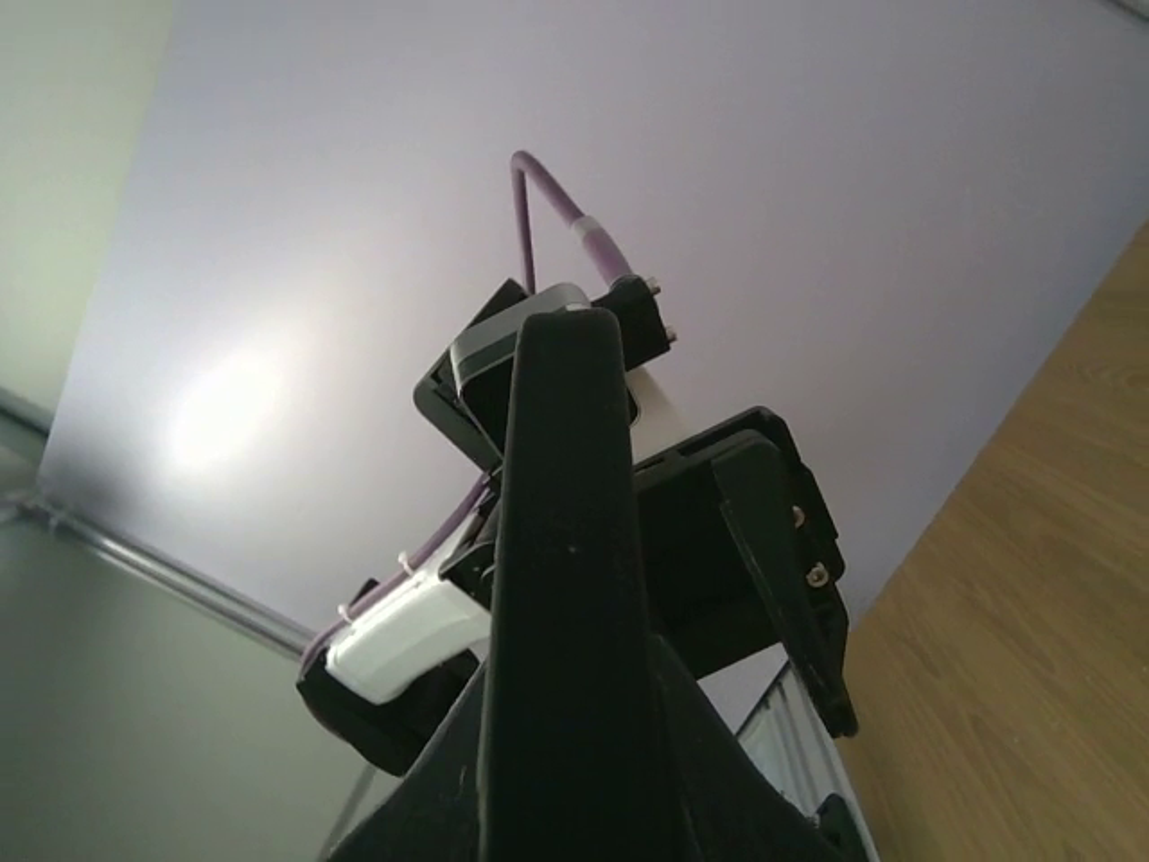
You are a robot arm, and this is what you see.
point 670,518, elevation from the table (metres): 0.34
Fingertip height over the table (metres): 0.36
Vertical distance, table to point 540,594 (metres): 0.38
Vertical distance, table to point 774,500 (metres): 0.32
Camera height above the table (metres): 0.38
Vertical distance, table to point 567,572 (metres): 0.37
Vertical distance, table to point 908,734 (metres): 0.00
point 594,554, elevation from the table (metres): 0.37
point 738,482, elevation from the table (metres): 0.33
